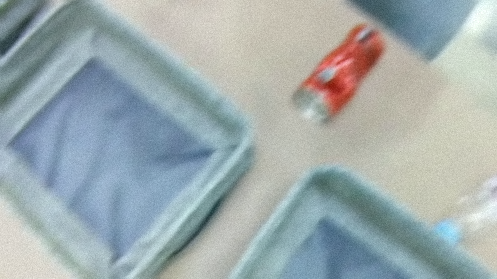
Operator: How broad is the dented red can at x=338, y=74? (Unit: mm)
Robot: 55mm
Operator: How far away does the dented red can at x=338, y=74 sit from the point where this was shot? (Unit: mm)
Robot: 454mm
